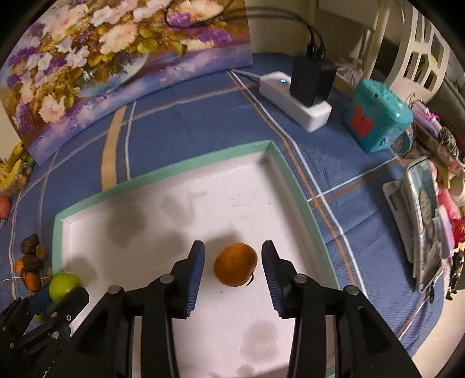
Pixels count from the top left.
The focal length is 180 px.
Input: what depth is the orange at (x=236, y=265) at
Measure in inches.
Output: 4.7 in.
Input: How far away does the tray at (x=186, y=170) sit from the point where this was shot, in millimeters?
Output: 172 mm.
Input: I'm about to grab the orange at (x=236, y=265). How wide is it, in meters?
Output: 0.029 m.
